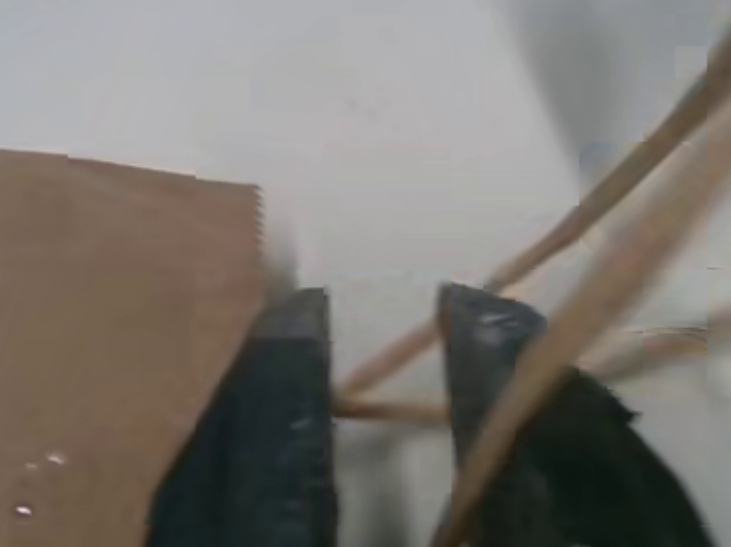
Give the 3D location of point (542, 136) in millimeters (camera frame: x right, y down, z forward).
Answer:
(36, -28, 160)

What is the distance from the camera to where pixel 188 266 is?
12.9 cm

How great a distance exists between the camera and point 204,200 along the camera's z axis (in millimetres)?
139

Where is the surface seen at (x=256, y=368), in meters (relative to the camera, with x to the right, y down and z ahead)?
(-0.010, 0.009, 0.076)

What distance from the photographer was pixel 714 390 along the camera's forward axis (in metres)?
0.112

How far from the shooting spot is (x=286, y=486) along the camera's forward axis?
64 millimetres

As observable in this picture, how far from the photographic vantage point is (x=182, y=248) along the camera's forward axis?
0.132 m

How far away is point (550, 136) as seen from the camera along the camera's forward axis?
159 millimetres

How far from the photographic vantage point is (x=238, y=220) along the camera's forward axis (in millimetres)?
137

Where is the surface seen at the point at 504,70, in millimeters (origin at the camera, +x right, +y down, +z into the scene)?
(32, -48, 185)

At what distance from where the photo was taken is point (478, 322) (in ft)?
0.280

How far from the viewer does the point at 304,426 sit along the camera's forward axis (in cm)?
6.9
